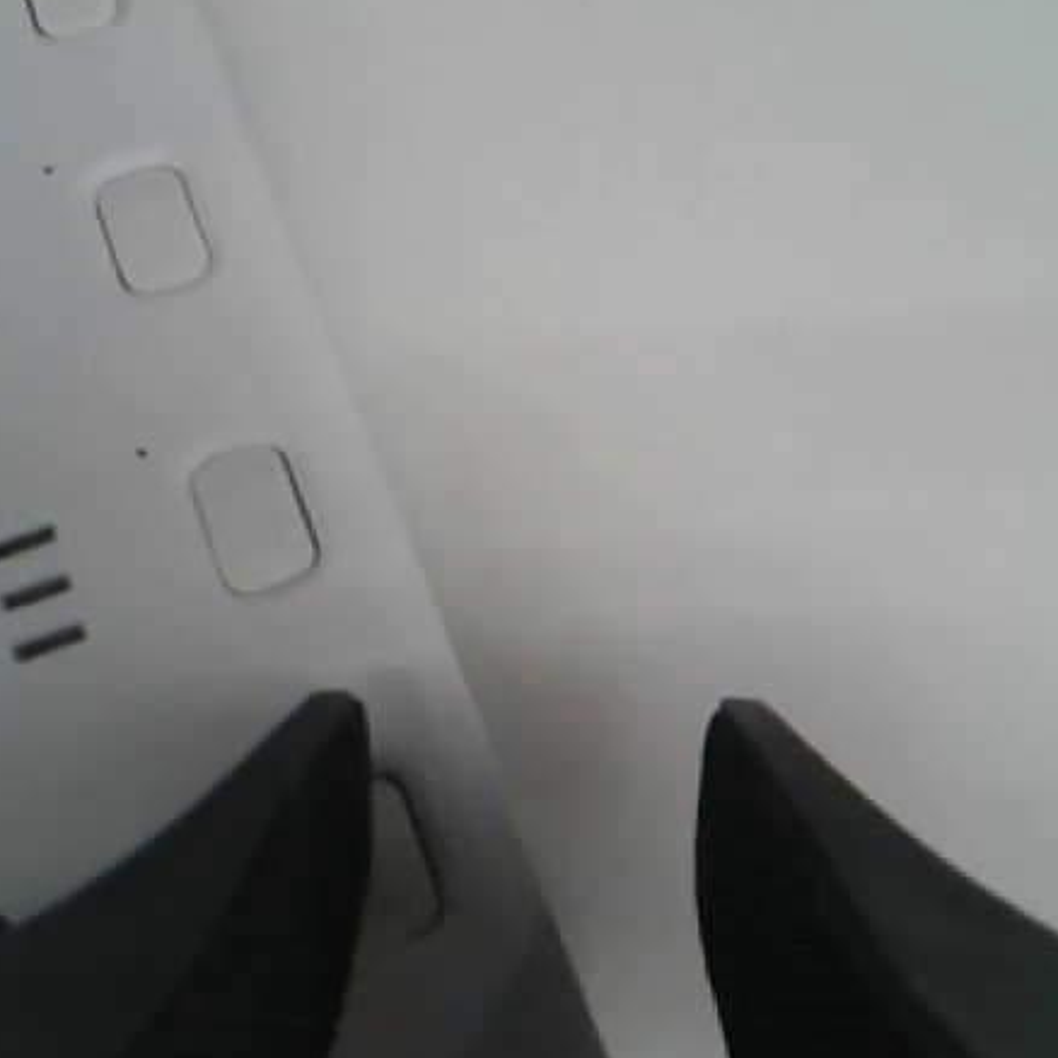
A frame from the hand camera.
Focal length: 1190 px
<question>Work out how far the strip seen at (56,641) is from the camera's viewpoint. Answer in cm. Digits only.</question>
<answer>13</answer>
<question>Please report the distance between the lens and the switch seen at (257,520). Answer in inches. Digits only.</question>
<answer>5</answer>
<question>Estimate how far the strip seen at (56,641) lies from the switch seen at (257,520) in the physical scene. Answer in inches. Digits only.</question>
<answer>1</answer>
